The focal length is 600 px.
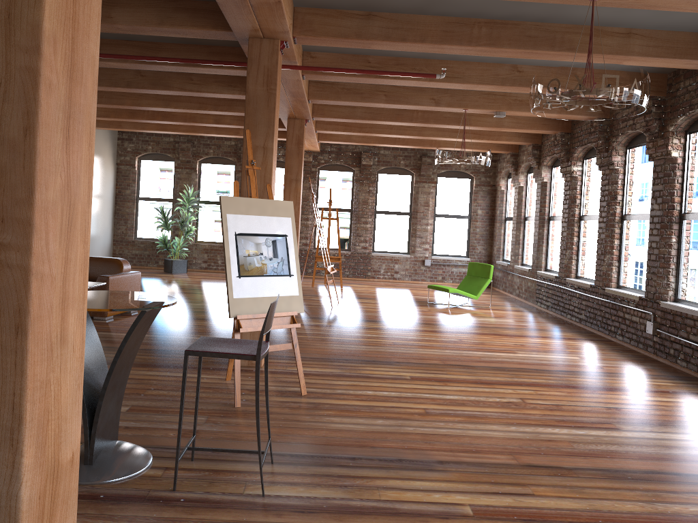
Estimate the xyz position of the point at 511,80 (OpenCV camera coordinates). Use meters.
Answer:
(1.92, -1.81, 7.14)

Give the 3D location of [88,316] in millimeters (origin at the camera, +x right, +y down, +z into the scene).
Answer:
(-1502, 478, 3488)

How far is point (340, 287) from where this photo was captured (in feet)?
42.5

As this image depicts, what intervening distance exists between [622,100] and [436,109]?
495cm

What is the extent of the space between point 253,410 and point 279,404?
26cm

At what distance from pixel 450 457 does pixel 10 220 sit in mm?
3137

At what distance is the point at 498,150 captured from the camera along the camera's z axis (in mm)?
13034

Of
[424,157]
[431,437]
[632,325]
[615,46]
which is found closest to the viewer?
[431,437]

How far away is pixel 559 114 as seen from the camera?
475cm

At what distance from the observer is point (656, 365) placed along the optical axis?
22.3ft

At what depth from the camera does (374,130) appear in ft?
37.8

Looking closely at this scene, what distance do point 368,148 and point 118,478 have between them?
1230 cm

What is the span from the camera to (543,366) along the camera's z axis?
6427 millimetres

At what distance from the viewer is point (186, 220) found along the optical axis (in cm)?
1398

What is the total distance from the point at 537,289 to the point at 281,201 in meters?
7.72

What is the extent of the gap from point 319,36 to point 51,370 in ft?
15.7

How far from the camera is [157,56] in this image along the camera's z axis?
21.1 feet

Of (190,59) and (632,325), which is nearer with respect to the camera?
(190,59)

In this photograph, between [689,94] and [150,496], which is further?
[689,94]

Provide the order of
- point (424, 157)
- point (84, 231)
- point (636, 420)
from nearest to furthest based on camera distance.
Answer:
point (84, 231)
point (636, 420)
point (424, 157)

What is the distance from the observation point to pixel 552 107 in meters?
4.74

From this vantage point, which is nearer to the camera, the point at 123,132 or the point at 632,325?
the point at 632,325

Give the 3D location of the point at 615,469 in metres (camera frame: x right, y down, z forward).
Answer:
(1.63, 1.44, 3.68)
